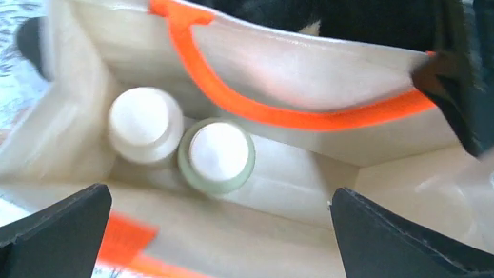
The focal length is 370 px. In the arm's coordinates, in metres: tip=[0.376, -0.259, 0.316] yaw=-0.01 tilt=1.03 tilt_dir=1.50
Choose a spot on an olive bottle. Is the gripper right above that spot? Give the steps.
Olive bottle: at (217, 155)
Where the gripper would land: (194, 200)
Error right in the image: about 0.013 m
Error up in the image: about 0.034 m
Image right, in the arm's axes = (cos(yaw), sin(yaw)) = (cos(-0.01), sin(-0.01)) = (1.000, -0.010)
Image up, in the arm's axes = (-sin(yaw), cos(yaw)) = (0.010, 1.000)
Move = error right * image right + error up * image up = 0.013 * (1.000, -0.010) + 0.034 * (0.010, 1.000) = (0.013, 0.034) m
New position = tip + move = (0.376, -0.259) + (0.013, 0.034) = (0.389, -0.225) m
Length of the move = sqrt(0.013^2 + 0.034^2) = 0.036 m
Lined up (within 0.02 m)? 0.036 >= 0.02, so no
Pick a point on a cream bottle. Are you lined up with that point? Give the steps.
Cream bottle: at (145, 124)
Where the gripper would land: (194, 200)
Error right in the image: about -0.045 m
Error up in the image: about 0.058 m
Image right, in the arm's axes = (cos(yaw), sin(yaw)) = (cos(-0.01), sin(-0.01)) = (1.000, -0.010)
Image up, in the arm's axes = (-sin(yaw), cos(yaw)) = (0.010, 1.000)
Move = error right * image right + error up * image up = -0.045 * (1.000, -0.010) + 0.058 * (0.010, 1.000) = (-0.044, 0.058) m
New position = tip + move = (0.376, -0.259) + (-0.044, 0.058) = (0.332, -0.201) m
Length of the move = sqrt((-0.044)^2 + 0.058^2) = 0.073 m
Lined up (within 0.02 m)? 0.073 >= 0.02, so no
